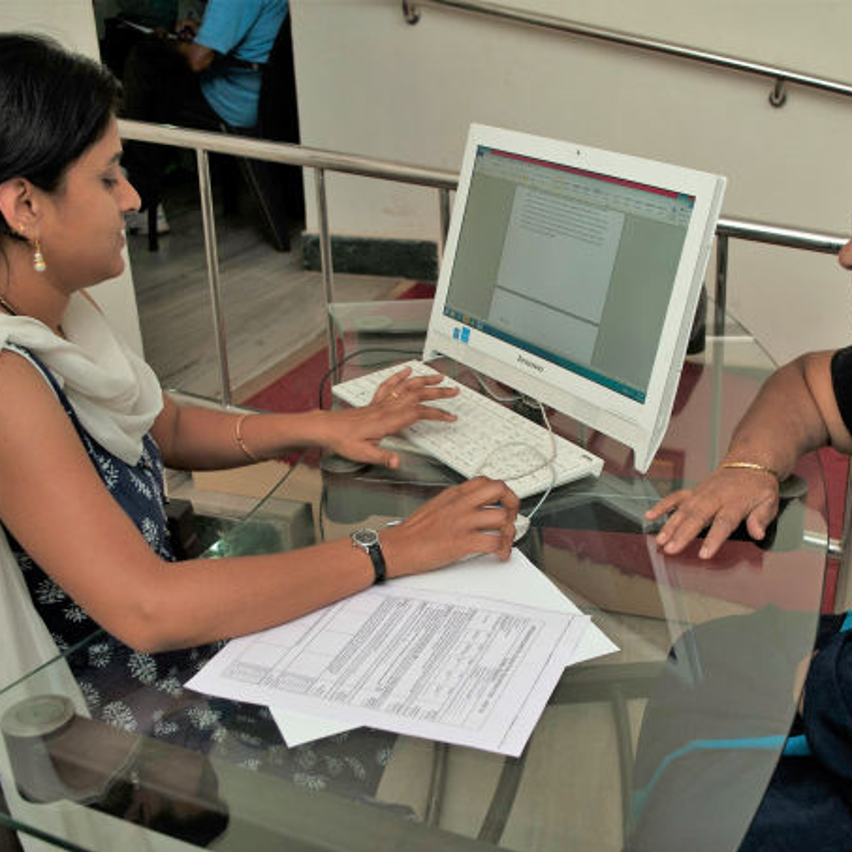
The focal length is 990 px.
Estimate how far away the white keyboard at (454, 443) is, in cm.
144.3
